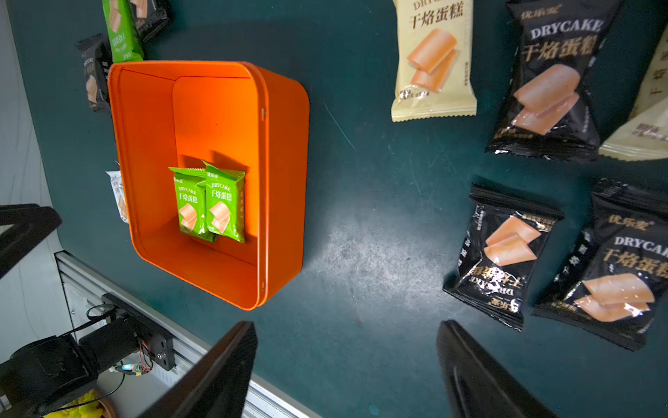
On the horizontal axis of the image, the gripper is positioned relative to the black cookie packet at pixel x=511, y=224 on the left.
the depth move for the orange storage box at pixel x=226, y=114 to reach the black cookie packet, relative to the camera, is closer
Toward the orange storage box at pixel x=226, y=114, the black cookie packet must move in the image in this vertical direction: up.
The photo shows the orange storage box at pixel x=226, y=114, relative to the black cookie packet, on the left.
